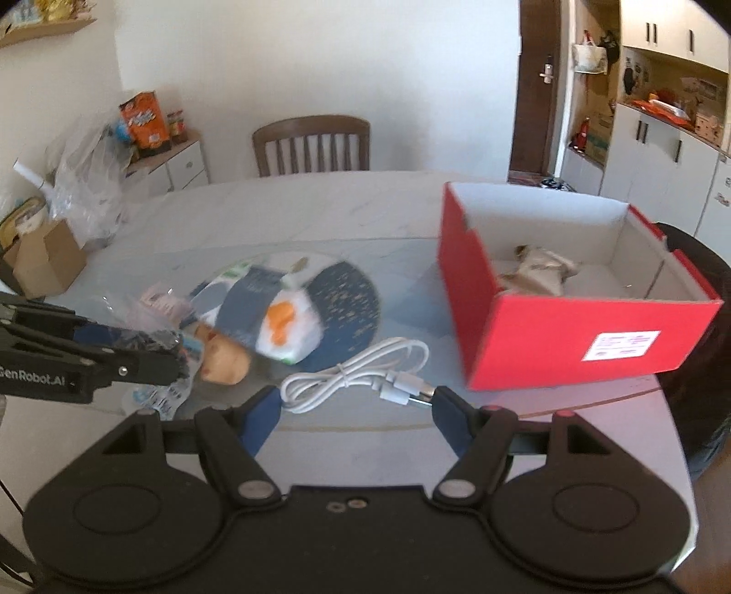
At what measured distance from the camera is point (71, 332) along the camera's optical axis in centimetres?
17.1

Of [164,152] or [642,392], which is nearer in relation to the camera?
[642,392]

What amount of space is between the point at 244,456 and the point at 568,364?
0.276m

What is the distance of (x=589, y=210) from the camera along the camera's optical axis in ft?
1.179

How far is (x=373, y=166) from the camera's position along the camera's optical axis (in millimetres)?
1302

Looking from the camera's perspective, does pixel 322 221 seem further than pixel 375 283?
Yes

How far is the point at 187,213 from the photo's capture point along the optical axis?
60.0 centimetres

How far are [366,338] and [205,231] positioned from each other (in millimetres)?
374

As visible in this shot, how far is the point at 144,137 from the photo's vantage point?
3.168 ft

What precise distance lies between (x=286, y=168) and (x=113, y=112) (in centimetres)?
83.3

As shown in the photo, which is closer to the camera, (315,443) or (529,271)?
(315,443)

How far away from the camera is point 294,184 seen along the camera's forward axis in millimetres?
659

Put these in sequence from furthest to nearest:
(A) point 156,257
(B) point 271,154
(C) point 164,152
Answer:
(B) point 271,154
(C) point 164,152
(A) point 156,257

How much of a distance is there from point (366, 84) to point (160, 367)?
1280 millimetres

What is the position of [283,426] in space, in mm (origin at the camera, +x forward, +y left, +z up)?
(264, 62, -94)

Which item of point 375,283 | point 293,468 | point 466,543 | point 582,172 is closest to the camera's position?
point 466,543

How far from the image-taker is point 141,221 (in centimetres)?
60.2

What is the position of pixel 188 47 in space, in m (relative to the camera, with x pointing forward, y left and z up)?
(0.901, 0.670, 1.039)

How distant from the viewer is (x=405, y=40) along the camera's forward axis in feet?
3.090

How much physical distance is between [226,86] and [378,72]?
589 mm

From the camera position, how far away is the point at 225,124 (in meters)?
1.155

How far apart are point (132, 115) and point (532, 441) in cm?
143.9

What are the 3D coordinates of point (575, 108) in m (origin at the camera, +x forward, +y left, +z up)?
(2.110, -1.880, 1.772)
